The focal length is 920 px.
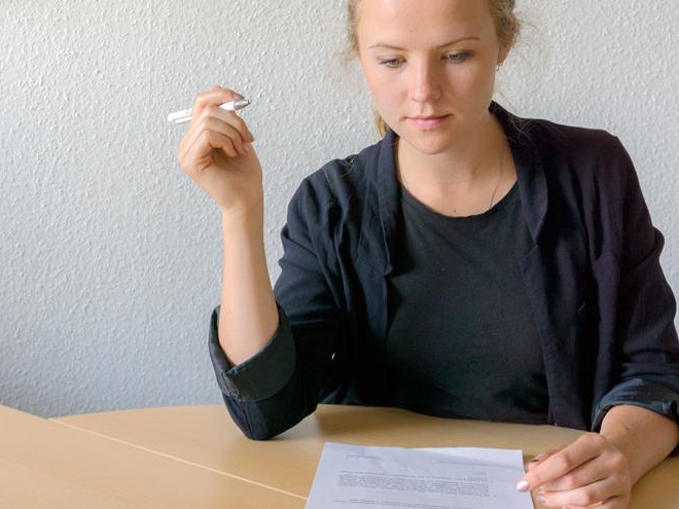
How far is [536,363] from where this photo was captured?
1219 millimetres

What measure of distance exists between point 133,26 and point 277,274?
20.3 inches

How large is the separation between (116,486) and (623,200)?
0.73 meters

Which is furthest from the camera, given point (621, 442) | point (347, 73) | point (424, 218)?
point (347, 73)

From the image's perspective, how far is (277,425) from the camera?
1.07 m

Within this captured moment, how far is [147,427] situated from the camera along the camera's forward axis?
3.57 feet

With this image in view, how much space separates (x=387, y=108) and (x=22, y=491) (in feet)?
1.99

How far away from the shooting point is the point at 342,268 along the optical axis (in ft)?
4.11

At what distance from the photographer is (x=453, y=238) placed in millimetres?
1235

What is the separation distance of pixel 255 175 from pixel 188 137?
0.10 meters

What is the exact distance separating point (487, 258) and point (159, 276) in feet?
2.33

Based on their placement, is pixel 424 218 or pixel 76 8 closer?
pixel 424 218

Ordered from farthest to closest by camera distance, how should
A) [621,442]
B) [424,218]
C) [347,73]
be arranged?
[347,73] → [424,218] → [621,442]

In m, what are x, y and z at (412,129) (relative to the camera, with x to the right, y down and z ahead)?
(0.09, -0.15, 1.13)

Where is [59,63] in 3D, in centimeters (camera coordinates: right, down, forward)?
(-49, -33, 159)

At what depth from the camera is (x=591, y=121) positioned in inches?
64.5

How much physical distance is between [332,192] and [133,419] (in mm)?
414

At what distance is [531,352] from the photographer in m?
1.21

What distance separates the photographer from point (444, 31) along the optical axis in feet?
3.49

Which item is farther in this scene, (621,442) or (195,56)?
(195,56)

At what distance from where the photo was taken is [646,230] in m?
1.21

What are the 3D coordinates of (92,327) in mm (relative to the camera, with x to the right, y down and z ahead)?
(-467, 138, 1718)

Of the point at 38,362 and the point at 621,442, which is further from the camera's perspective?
the point at 38,362
